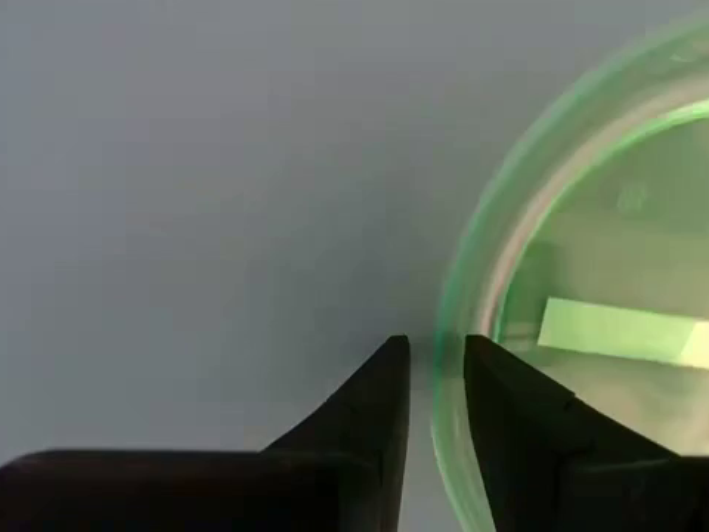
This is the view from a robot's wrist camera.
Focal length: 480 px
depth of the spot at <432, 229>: 11.4 centimetres
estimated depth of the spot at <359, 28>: 10.3 centimetres
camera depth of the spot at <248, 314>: 11.2 centimetres
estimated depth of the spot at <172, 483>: 3.6 centimetres
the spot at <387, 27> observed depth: 10.4 centimetres
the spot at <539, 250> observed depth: 11.7 centimetres
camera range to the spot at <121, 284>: 10.7 centimetres
